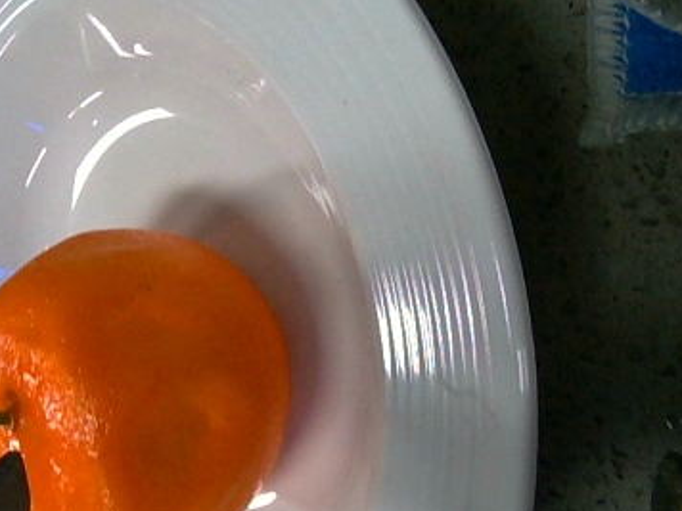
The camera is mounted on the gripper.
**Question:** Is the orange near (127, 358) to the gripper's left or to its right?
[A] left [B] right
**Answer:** [A] left

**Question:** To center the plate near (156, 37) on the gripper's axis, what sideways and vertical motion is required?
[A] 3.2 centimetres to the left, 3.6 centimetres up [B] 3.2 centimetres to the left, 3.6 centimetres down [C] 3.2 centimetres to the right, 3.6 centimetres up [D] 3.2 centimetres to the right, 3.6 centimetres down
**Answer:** [A] 3.2 centimetres to the left, 3.6 centimetres up

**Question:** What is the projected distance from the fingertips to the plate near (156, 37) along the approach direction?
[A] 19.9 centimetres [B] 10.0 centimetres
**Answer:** [B] 10.0 centimetres

